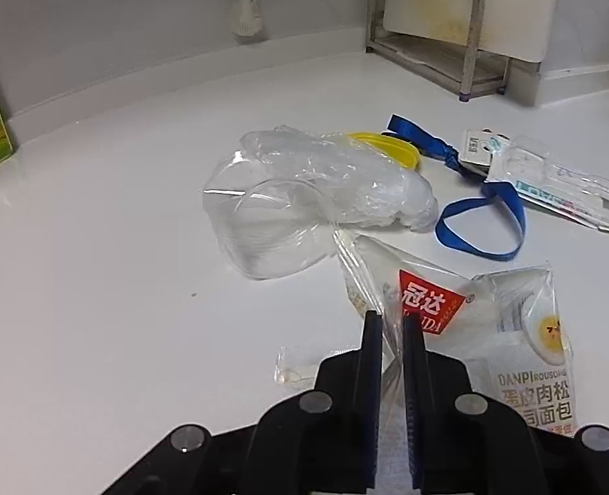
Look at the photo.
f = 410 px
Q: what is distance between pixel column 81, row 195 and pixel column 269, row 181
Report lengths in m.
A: 0.206 m
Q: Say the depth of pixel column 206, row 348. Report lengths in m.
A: 0.223 m
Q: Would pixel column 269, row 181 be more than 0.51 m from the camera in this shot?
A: no
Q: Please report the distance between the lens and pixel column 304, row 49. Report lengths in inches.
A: 21.2 in
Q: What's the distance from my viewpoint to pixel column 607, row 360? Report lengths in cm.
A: 18.6 cm
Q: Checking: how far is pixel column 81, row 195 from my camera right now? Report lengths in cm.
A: 33.9 cm
